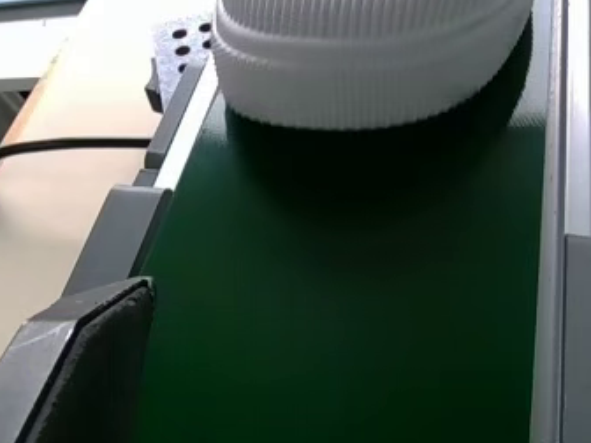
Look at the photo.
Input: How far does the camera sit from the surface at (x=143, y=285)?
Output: 10.2 centimetres
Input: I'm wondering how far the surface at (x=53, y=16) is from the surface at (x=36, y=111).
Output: 17.8 centimetres
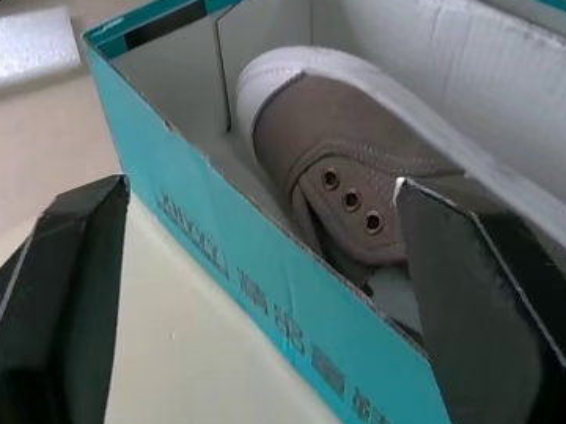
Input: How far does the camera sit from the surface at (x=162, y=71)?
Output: 27.6 centimetres
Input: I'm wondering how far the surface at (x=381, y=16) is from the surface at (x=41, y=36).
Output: 24.8 centimetres
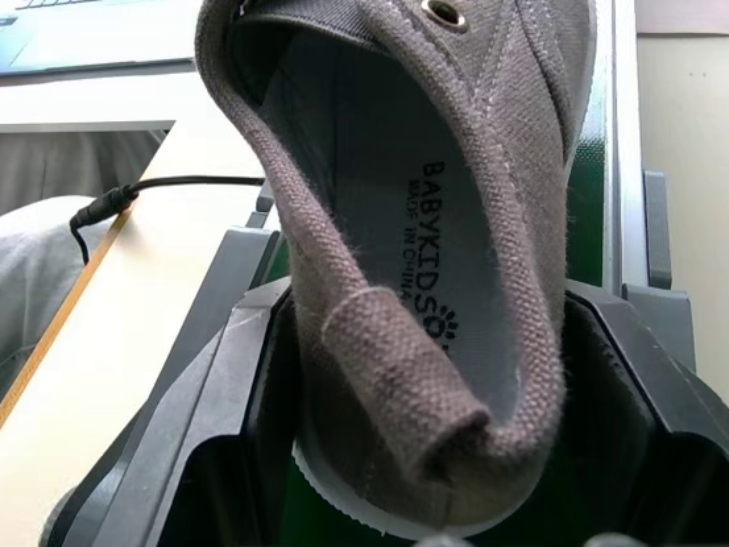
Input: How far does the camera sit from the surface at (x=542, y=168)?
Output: 7.2 centimetres
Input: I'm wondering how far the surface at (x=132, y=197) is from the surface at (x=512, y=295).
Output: 22.5 centimetres
